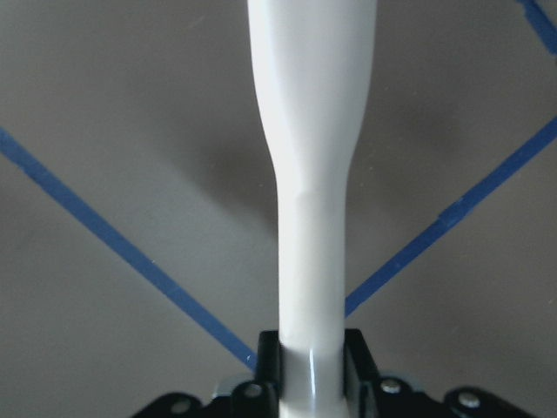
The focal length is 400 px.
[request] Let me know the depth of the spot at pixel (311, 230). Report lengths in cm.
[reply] 13.3
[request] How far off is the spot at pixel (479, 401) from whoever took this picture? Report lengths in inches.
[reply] 4.1
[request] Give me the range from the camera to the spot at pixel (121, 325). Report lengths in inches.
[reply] 9.0
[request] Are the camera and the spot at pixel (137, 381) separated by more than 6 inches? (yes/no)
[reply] yes
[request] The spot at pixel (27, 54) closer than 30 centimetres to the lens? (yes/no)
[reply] yes
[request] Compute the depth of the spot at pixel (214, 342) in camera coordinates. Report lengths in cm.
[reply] 23.6
